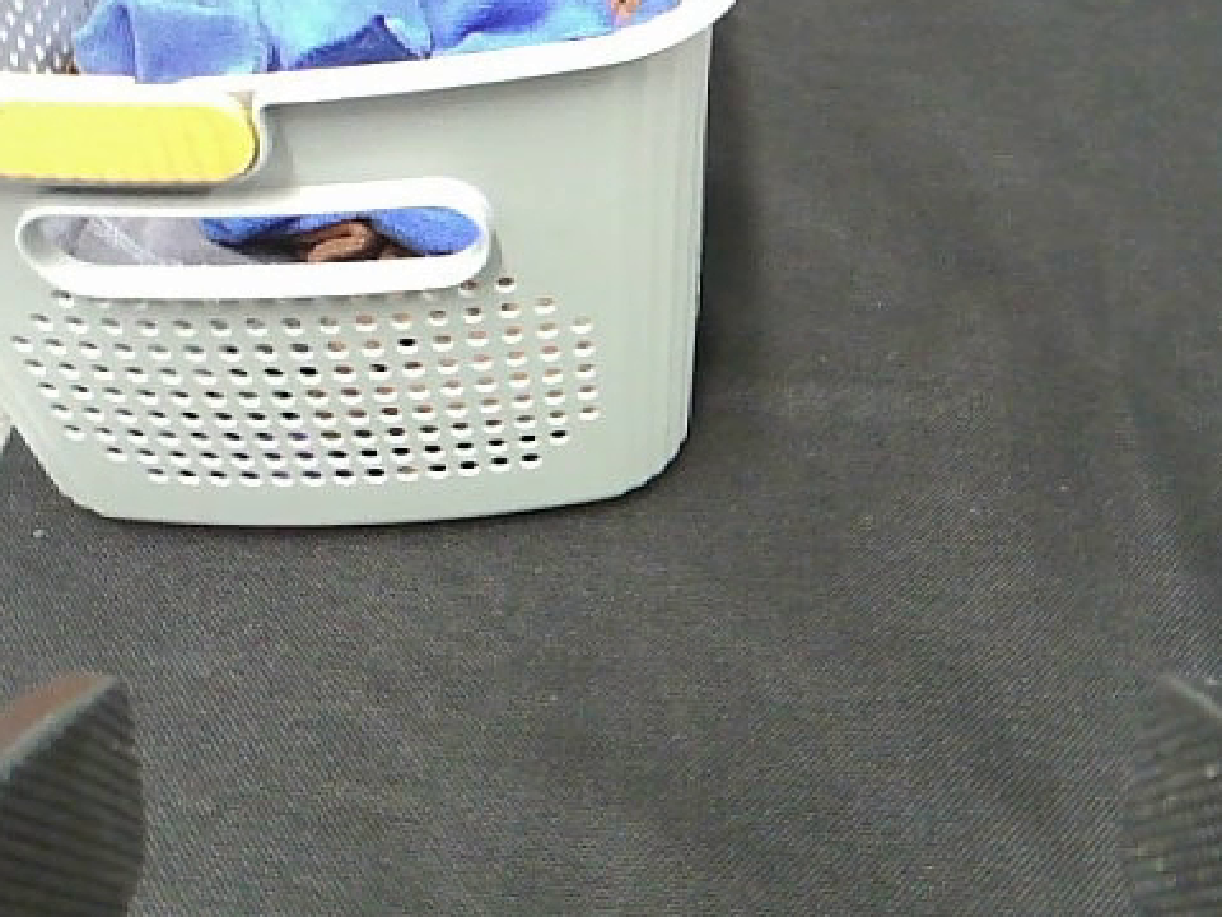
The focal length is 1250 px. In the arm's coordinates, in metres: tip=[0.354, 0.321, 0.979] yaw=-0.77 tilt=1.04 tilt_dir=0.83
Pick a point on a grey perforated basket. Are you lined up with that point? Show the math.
Grey perforated basket: pixel (319, 380)
Spot straight below the gripper: below the picture
Error right in the picture: about -0.099 m
Error up in the picture: about 0.197 m
Picture right, in the arm's axes = (cos(yaw), sin(yaw)) = (cos(-0.77), sin(-0.77)) = (0.718, -0.696)
Picture up, in the arm's axes = (-sin(yaw), cos(yaw)) = (0.696, 0.718)
Move = error right * picture right + error up * picture up = -0.099 * (0.718, -0.696) + 0.197 * (0.696, 0.718) = (0.066, 0.210) m
New position = tip + move = (0.354, 0.321) + (0.066, 0.210) = (0.420, 0.531) m
Distance to move = sqrt(0.066^2 + 0.210^2) = 0.220 m
Lined up (within 0.02 m)? 0.220 >= 0.02, so no
